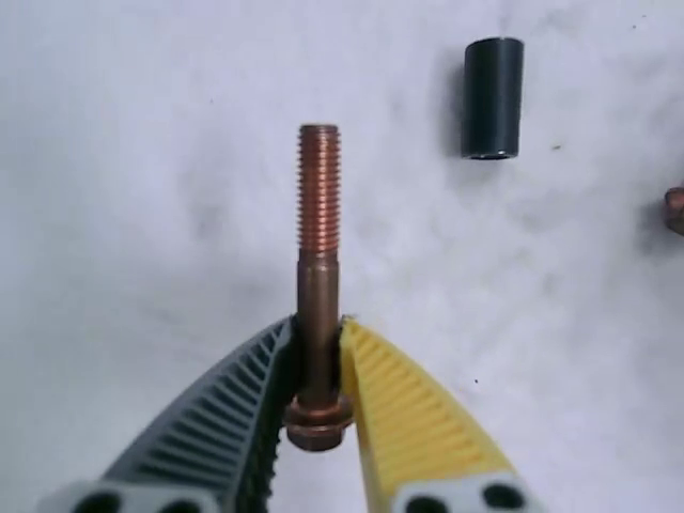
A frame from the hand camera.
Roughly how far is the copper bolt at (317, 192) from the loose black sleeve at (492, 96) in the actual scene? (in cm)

Straight line: 7.2 cm.

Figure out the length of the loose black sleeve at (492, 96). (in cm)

3.6 cm end to end.

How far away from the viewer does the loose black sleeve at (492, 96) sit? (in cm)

It's 14.6 cm away.

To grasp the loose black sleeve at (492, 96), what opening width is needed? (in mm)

About 17 mm across.

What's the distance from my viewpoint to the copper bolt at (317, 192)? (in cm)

10.9 cm or so.

